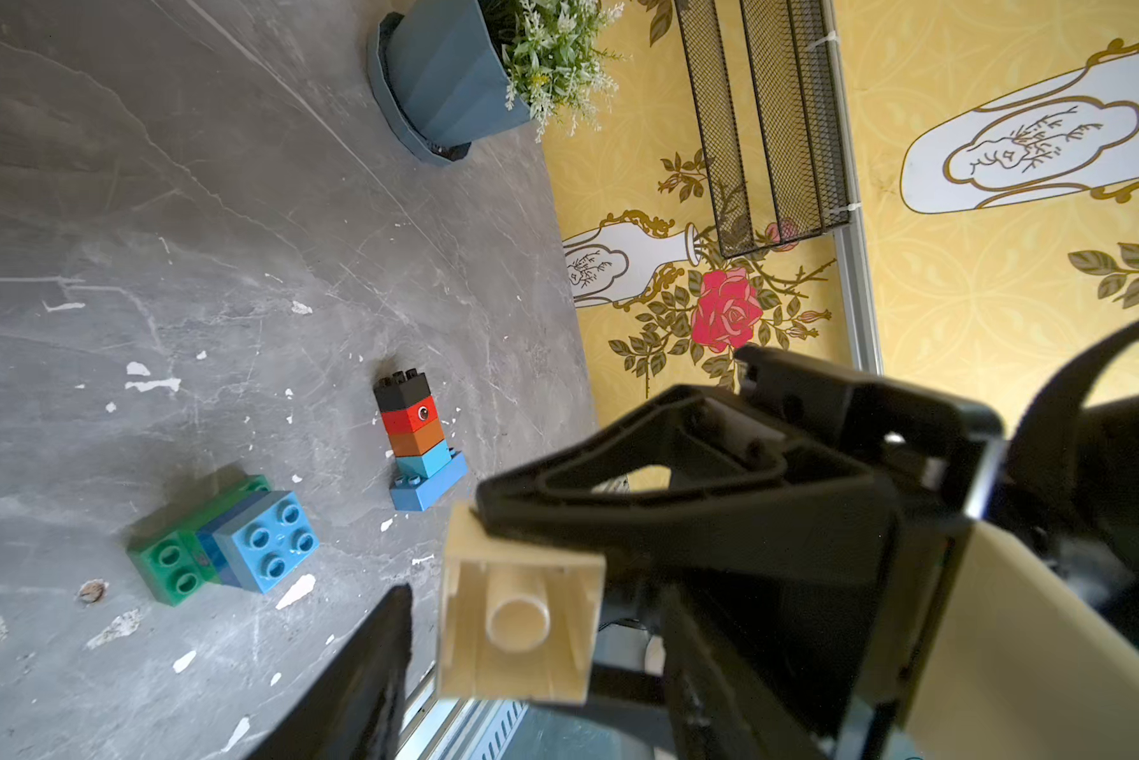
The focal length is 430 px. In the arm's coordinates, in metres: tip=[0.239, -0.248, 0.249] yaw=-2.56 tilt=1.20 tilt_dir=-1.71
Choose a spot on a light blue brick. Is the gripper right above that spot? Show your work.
Light blue brick: pixel (423, 465)
Where the gripper would land: (530, 609)
Gap right in the image ≈ 0.170 m, after correcting for the viewing angle (in raw pixels, the point is left of the landing spot)
Gap up in the image ≈ 0.055 m
Image right, in the arm's axes = (cos(yaw), sin(yaw)) = (cos(-2.56), sin(-2.56)) = (-0.836, -0.549)
Image up, in the arm's axes = (-sin(yaw), cos(yaw)) = (0.549, -0.836)
Move = gap right · image right + gap up · image up = 0.170 · (-0.836, -0.549) + 0.055 · (0.549, -0.836) = (-0.112, -0.139) m
Target = tip + move = (0.239, -0.248) + (-0.112, -0.139) = (0.127, -0.387) m
Length of the move = √((-0.112)² + (-0.139)²) = 0.179 m
Lined up (within 0.02 m)? 0.179 ≥ 0.02, so no
